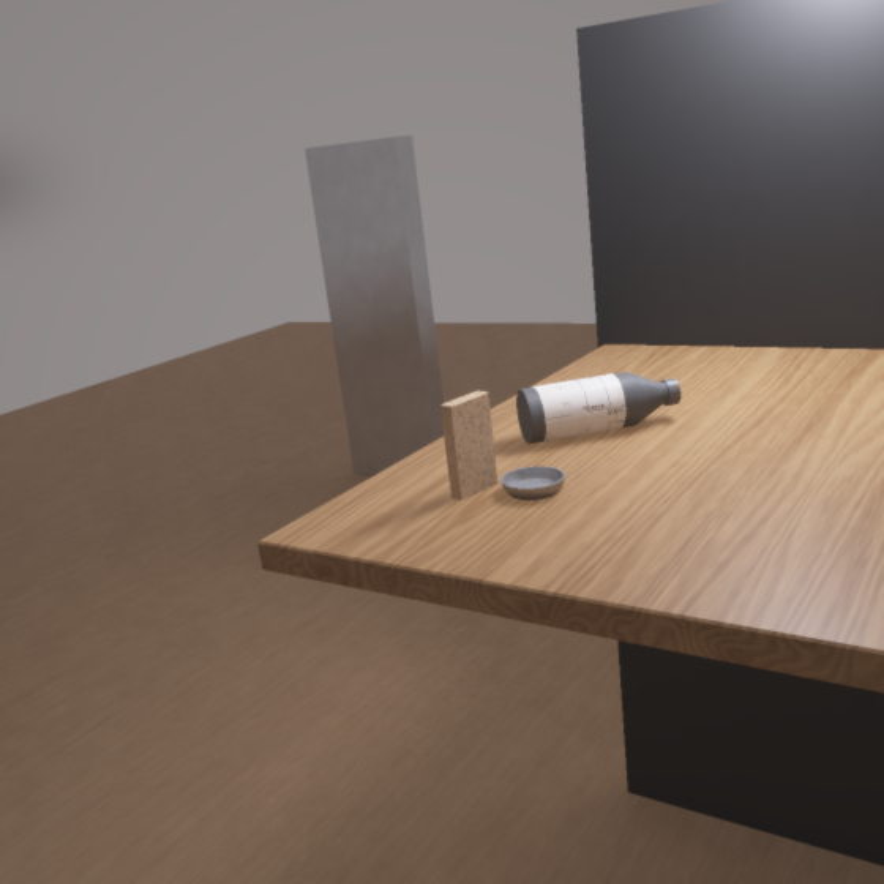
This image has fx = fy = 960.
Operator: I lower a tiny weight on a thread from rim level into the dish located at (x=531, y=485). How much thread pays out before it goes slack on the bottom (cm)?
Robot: 1.1
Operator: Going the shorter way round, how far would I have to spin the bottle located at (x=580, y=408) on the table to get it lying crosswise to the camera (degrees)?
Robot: 11
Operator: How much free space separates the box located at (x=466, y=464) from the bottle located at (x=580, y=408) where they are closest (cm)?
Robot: 9.7
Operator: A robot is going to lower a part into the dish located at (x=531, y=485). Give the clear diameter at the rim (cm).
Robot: 5.8
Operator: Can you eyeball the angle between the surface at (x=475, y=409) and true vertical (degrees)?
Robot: 0
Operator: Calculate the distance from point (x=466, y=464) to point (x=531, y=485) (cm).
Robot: 6.7
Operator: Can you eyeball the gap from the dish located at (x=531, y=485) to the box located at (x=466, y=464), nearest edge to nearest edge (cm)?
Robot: 1.5
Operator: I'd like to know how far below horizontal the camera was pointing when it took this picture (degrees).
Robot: 17
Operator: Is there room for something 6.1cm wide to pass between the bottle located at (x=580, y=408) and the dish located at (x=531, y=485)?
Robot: yes
